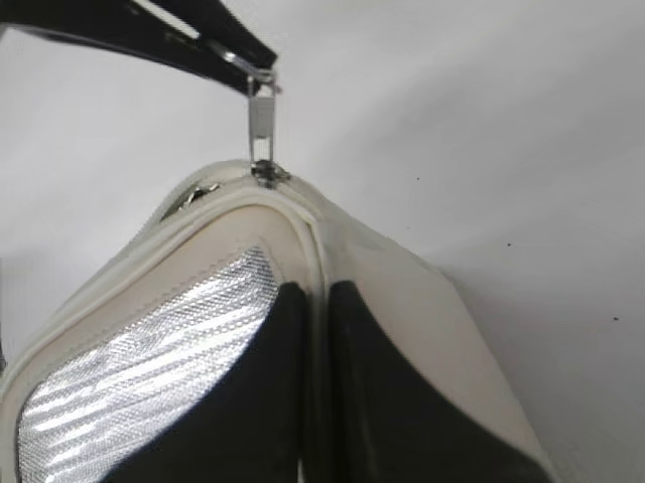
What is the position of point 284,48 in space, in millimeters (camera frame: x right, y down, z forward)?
(-31, -137, 390)

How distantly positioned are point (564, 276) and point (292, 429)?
0.744 feet

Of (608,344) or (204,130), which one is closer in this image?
(608,344)

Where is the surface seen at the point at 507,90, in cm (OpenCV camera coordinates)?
(11.0, -8.1, 30.1)

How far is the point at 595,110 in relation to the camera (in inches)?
10.82

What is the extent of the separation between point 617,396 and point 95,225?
0.389 m

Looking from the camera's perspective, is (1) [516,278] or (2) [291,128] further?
(2) [291,128]

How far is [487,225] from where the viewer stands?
0.281 meters

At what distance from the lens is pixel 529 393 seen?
0.812ft

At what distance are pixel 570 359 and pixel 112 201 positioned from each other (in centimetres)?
35.8

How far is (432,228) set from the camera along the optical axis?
0.295 meters

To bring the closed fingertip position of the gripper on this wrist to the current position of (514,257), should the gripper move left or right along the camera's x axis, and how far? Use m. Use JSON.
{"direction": "right", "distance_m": 0.104}

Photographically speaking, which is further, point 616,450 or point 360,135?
point 360,135

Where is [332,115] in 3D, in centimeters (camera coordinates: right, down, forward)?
(0.5, -7.7, 35.3)

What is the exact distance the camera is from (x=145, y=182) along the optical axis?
409 millimetres

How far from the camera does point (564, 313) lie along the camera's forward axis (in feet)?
0.825

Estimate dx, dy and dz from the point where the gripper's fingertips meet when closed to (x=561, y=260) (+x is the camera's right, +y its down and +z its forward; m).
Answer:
(0.125, -0.006, 0.138)

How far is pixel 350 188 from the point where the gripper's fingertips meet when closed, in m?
0.214

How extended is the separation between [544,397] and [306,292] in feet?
0.602

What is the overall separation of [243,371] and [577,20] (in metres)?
0.303

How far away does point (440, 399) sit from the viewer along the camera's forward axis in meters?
0.073

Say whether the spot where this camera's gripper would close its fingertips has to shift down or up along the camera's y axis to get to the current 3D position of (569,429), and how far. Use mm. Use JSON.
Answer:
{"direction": "down", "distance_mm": 72}

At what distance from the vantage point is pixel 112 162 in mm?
435

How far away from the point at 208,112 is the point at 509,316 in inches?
10.70

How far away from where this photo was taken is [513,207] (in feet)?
0.913
